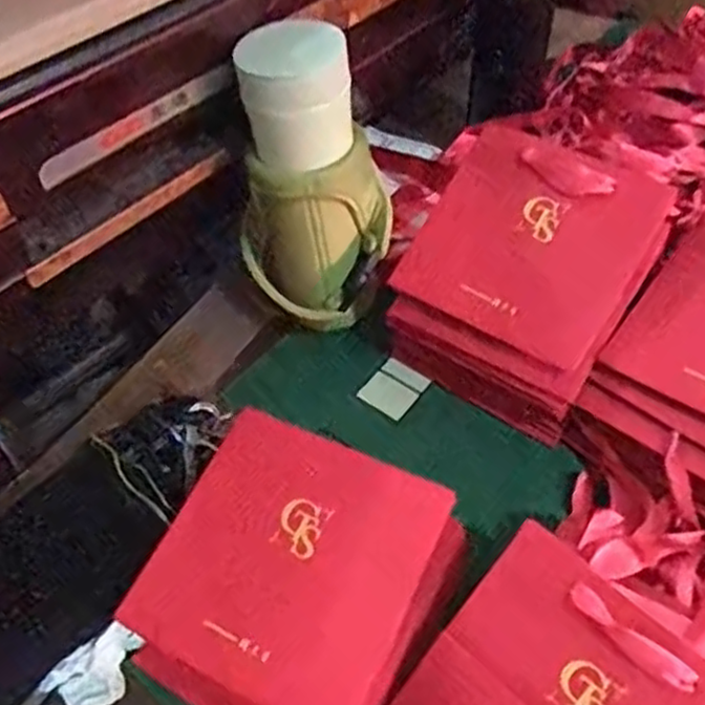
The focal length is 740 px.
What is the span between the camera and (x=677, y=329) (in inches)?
18.25

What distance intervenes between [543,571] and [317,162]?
0.279 meters

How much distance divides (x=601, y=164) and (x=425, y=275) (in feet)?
0.443

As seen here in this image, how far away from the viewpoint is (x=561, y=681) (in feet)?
1.200

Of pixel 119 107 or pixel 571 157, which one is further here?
pixel 571 157

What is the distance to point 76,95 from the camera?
394 millimetres

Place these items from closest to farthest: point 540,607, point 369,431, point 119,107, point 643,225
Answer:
point 540,607
point 119,107
point 643,225
point 369,431

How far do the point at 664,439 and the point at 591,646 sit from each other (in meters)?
0.141

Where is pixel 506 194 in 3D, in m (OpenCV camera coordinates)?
(0.104, -0.107, 0.501)

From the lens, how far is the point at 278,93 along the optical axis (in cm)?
43.6

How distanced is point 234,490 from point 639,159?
12.96 inches

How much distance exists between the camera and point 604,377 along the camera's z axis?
0.464m

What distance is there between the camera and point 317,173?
1.535 feet

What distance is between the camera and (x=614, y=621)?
363 mm

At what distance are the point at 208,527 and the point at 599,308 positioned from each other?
278mm

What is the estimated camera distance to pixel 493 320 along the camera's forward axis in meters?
0.487

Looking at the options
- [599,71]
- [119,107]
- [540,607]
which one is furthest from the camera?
[599,71]

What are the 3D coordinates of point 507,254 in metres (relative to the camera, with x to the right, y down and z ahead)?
(0.103, -0.065, 0.493)

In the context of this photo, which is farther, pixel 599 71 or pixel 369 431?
pixel 599 71

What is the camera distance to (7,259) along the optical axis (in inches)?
16.34

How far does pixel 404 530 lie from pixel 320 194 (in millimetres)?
217

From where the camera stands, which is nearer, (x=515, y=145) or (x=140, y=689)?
(x=140, y=689)

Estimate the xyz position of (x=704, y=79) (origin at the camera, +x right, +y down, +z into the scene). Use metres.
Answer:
(0.289, -0.224, 0.607)
